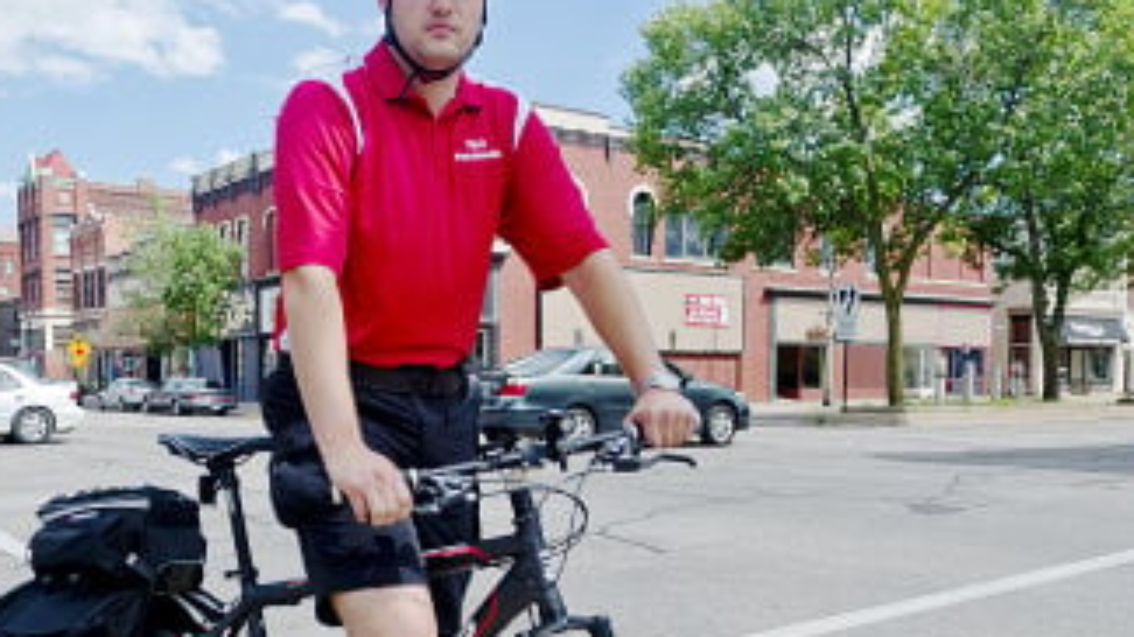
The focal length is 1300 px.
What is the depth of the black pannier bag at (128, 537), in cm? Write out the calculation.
Edges: (34, 525), (207, 546)
True size ≈ 36.3 cm
Size in the image = √((207 − 34)² + (546 − 525)²) = 174 px
Distance = focal length × true size / size in the image = 1300 × 36.3 / 174 = 271.2 cm
